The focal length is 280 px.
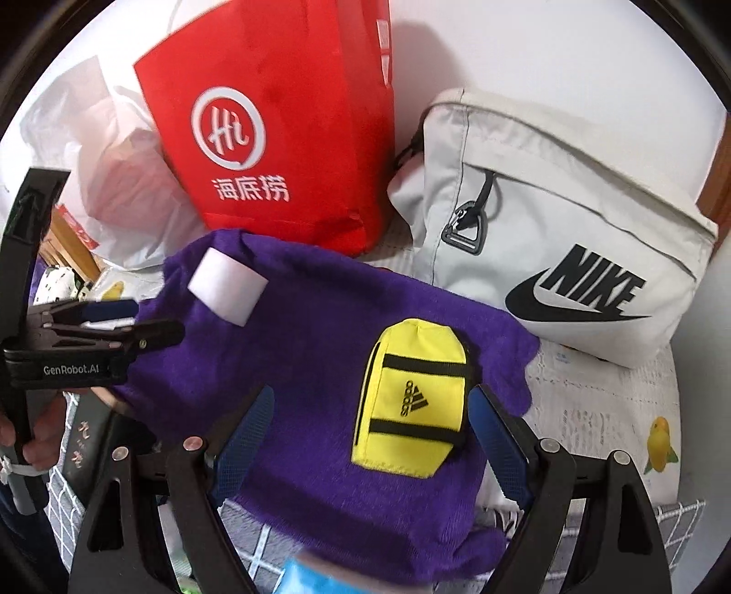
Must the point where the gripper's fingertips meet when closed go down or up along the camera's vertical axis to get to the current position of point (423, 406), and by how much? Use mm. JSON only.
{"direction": "down", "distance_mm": 27}

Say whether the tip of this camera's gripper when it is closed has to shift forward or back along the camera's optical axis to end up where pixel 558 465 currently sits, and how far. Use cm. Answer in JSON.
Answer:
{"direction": "back", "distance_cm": 7.2}

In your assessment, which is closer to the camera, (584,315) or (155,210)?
(584,315)

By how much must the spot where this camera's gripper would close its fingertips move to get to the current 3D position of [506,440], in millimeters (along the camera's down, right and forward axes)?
(5, 42, -54)

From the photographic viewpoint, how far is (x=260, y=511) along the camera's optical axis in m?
0.141

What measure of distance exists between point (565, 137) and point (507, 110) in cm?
4.6

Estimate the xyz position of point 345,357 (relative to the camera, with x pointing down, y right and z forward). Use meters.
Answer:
(0.038, -0.021, 0.224)

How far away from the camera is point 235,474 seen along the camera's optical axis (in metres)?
0.068

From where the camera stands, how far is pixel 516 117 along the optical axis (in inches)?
5.55

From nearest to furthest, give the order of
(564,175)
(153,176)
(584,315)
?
1. (564,175)
2. (584,315)
3. (153,176)

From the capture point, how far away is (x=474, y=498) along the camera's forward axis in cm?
13.5

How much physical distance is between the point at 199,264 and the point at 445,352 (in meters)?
0.268

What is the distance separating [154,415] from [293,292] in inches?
6.84

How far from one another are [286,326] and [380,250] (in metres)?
0.130

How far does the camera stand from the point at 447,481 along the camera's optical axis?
158 mm

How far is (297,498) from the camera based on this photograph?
15.8 cm

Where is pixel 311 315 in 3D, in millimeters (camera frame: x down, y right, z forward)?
(5, -54, 248)

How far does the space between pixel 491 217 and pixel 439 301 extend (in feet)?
0.253

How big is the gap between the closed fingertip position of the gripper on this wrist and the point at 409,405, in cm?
6.2

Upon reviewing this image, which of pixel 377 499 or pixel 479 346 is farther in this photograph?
pixel 479 346

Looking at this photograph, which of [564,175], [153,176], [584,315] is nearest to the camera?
[564,175]

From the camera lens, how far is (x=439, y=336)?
0.198 meters

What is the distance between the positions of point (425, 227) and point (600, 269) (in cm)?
15.0

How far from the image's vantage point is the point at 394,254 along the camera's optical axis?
0.295 m

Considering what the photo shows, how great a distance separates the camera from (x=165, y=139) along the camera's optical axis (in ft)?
0.640

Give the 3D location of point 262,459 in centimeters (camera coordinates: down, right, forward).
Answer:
(11.2, -8.2, 17.8)

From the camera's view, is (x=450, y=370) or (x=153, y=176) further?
(x=153, y=176)
